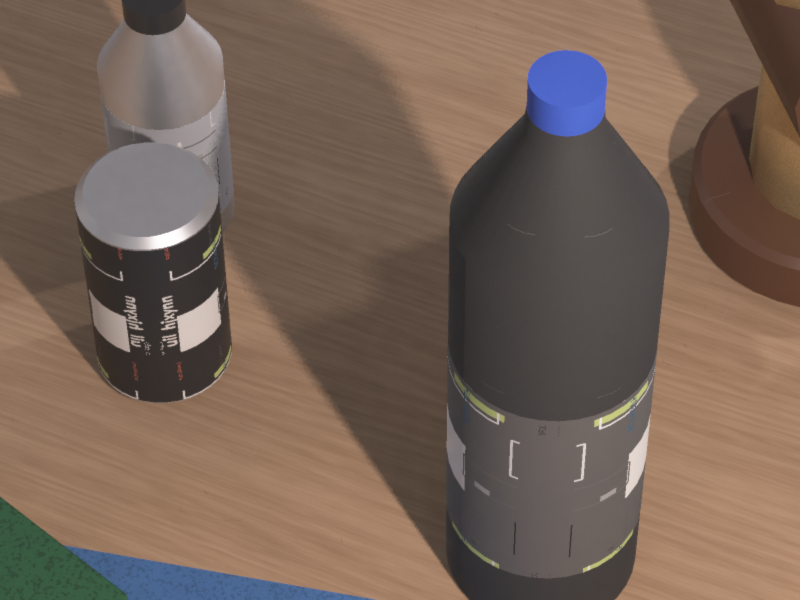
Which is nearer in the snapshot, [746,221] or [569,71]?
[569,71]

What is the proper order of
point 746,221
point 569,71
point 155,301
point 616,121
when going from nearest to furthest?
point 569,71 → point 155,301 → point 746,221 → point 616,121

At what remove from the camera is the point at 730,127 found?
1407 mm

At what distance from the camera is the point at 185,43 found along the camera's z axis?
1316mm

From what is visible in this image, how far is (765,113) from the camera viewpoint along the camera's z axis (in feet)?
4.400

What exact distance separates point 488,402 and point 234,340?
25.4cm

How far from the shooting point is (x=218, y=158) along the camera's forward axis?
136.9 centimetres

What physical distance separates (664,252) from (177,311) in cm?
28.1

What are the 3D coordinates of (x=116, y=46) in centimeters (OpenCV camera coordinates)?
(-13.5, -12.1, 132.2)

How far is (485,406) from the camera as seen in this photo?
3.759ft

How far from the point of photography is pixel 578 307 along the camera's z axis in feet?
3.543

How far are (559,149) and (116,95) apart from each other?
0.339 m

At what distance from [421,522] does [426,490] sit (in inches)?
0.73

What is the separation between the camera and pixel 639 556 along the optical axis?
128.2 cm

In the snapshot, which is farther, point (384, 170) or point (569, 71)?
point (384, 170)

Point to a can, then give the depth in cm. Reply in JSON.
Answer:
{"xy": [155, 271], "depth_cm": 126.0}

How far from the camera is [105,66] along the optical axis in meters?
1.329

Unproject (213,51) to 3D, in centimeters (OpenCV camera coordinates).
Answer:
(-9.0, -12.0, 133.4)
